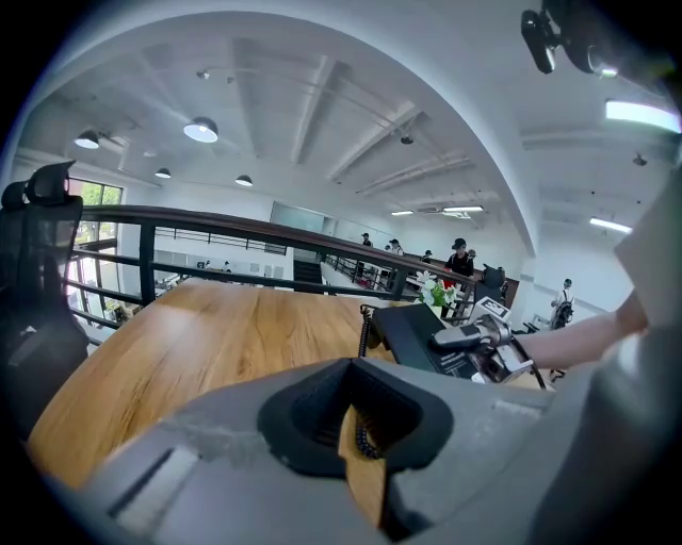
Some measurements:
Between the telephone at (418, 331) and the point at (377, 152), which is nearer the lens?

The telephone at (418, 331).

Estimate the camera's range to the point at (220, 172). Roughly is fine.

About 3.7 m.

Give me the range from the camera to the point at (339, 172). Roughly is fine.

About 4.3 m.

